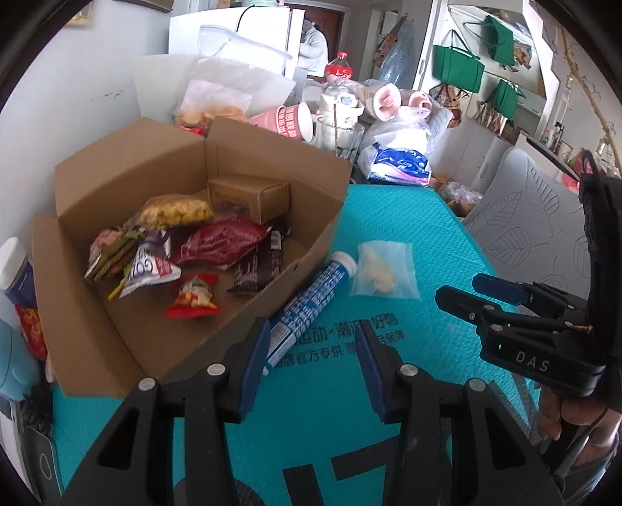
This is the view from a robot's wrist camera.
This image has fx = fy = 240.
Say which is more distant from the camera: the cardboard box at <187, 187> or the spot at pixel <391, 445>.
cardboard box at <187, 187>
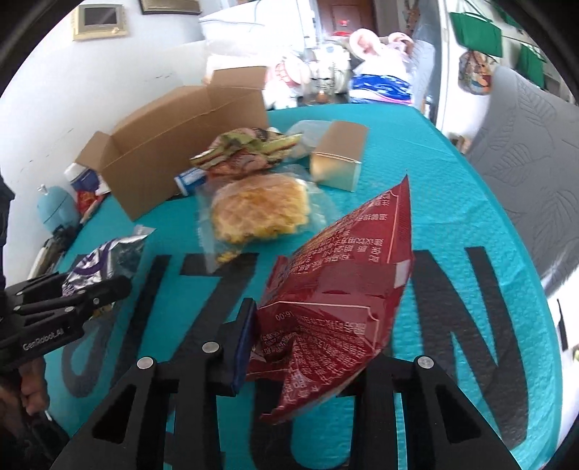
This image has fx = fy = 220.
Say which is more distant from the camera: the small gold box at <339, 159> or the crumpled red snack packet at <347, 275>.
small gold box
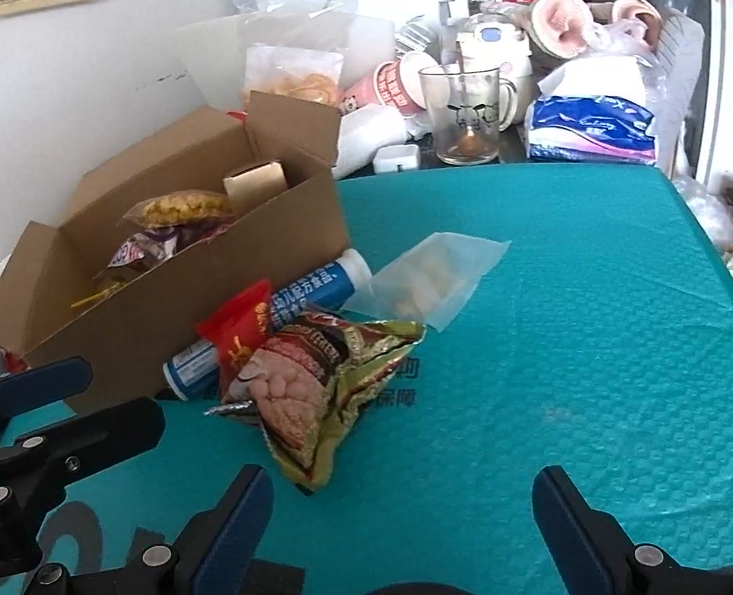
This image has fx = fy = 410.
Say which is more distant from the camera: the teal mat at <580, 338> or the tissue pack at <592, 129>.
tissue pack
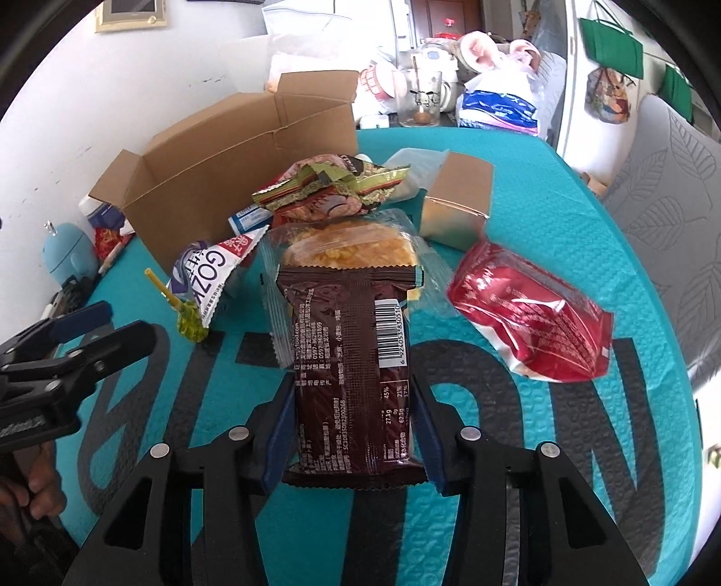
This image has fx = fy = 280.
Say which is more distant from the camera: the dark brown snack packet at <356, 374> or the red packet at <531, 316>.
red packet
